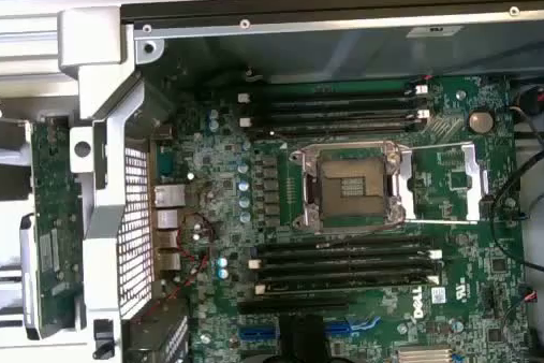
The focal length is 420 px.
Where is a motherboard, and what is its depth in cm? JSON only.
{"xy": [331, 199], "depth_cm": 35.7}
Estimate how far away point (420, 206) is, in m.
0.36
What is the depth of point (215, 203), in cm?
35.9
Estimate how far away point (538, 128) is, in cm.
37.6
